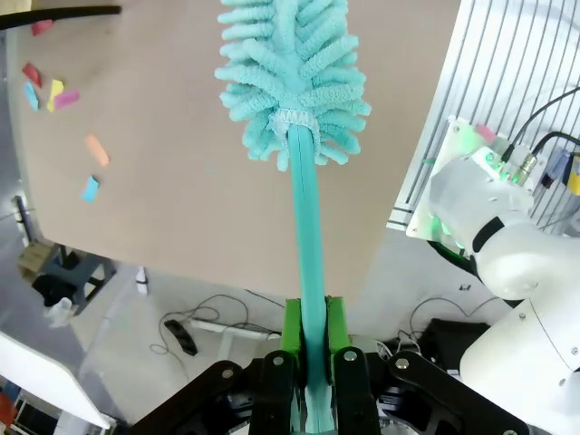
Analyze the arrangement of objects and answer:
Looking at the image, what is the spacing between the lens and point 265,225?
0.46 m

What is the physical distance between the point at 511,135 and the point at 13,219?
257.2cm

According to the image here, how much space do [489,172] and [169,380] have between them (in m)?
2.79

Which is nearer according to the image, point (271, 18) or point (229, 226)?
point (271, 18)

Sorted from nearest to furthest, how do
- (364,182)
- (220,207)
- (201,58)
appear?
(201,58), (364,182), (220,207)

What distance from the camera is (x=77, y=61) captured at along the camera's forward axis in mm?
336

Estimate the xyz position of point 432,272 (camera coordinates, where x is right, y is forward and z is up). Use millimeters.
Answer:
(705, 1561, -252)

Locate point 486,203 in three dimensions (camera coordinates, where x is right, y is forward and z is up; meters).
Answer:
(0.272, 0.411, 0.027)

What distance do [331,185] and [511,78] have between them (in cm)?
37.4

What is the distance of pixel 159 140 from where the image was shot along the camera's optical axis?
0.40 meters

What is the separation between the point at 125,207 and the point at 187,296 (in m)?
1.47

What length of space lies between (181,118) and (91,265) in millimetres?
1495

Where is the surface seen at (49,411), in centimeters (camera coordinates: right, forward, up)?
(-396.3, 359.0, -306.6)

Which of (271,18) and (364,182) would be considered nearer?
(271,18)

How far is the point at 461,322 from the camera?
1.75m

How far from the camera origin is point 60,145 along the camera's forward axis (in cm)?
40.5

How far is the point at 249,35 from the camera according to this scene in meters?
0.12

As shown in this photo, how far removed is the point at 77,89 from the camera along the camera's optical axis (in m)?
0.36

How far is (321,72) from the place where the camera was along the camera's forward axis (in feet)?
0.41

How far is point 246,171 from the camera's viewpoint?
420mm

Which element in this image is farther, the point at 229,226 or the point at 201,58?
the point at 229,226

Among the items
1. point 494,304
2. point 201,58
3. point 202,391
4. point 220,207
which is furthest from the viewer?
point 494,304

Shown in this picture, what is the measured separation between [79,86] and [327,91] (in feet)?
1.34
